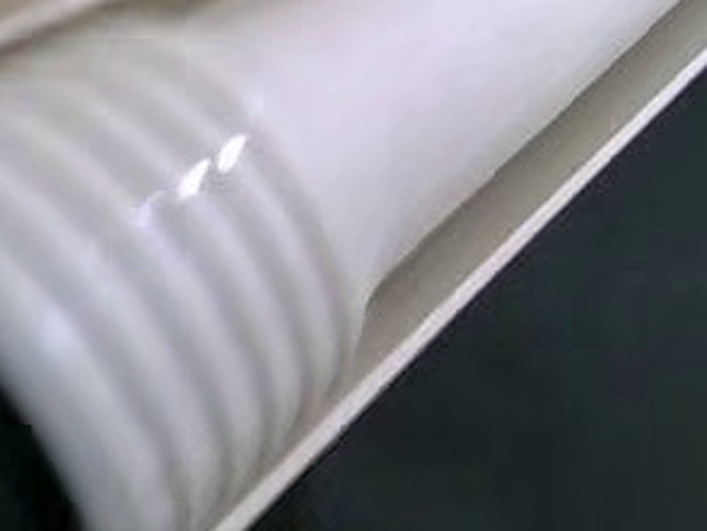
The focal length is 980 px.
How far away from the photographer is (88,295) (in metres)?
0.063

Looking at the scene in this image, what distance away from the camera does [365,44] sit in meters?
0.100

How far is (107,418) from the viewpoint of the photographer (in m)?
0.064

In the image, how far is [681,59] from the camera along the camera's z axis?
163mm

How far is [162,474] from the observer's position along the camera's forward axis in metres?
0.069

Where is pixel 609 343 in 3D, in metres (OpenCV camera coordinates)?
(0.050, 0.015, 0.193)

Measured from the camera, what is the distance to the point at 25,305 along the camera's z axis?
62mm

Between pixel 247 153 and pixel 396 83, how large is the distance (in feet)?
0.108

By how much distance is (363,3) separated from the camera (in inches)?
4.09

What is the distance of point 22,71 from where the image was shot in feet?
0.238

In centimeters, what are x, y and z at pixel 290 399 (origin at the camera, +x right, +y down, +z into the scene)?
(-0.5, 1.0, 7.7)

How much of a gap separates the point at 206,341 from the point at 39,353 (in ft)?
0.039

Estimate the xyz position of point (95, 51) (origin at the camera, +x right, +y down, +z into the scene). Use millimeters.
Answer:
(-20, -17, 75)

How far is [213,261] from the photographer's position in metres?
0.069
